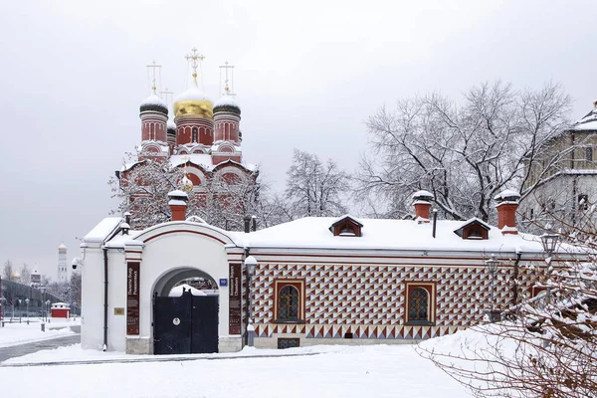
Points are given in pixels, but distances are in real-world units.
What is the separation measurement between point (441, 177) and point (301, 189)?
10.0 metres

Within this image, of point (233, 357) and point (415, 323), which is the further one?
point (415, 323)

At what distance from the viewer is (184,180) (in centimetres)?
2864

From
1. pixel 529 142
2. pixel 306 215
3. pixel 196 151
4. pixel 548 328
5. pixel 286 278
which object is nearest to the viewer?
pixel 548 328

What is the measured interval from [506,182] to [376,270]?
38.7 feet

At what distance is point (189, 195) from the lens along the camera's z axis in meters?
31.6

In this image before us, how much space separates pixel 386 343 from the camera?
15648 millimetres

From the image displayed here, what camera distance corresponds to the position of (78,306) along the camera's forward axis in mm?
65625

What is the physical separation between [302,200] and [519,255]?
18.2m

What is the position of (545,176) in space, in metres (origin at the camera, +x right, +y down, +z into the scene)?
(12.04, -1.09, 25.22)

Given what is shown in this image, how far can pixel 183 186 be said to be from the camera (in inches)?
1014

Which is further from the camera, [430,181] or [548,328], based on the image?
[430,181]

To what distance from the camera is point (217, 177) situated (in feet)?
113

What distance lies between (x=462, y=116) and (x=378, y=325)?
13854 mm

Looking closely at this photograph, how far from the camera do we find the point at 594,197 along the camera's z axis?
31.2 meters

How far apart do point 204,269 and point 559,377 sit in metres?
12.2

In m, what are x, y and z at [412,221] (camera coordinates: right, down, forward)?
(3.94, 0.77, 17.91)

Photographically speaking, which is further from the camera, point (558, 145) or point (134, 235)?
point (558, 145)

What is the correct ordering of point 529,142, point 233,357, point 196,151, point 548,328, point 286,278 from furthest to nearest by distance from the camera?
point 196,151
point 529,142
point 286,278
point 233,357
point 548,328

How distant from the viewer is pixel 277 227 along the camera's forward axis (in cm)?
1700

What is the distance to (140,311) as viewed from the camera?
50.0ft

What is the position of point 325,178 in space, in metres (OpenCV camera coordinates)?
(1.77, -1.32, 33.50)

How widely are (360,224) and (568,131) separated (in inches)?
596
